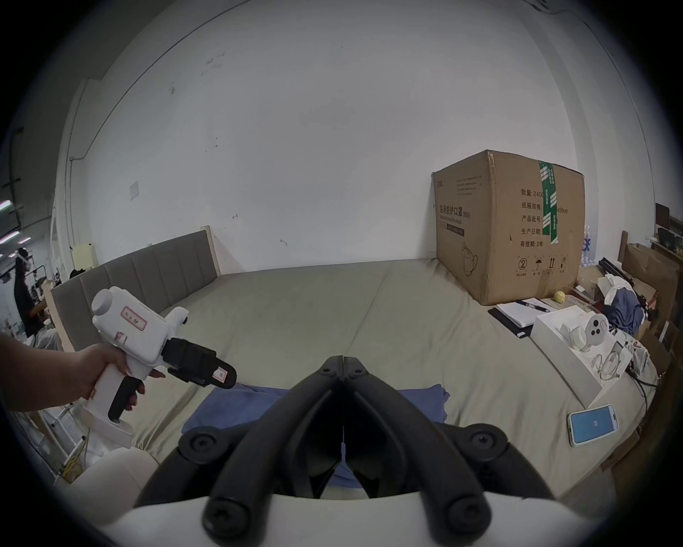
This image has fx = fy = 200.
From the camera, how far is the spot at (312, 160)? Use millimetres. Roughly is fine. 1049 millimetres
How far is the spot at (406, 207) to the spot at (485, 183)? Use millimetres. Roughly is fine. 616 millimetres
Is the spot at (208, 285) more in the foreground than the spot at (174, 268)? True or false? false
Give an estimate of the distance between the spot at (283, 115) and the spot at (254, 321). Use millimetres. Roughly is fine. 1175 millimetres
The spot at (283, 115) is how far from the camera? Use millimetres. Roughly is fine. 963 millimetres
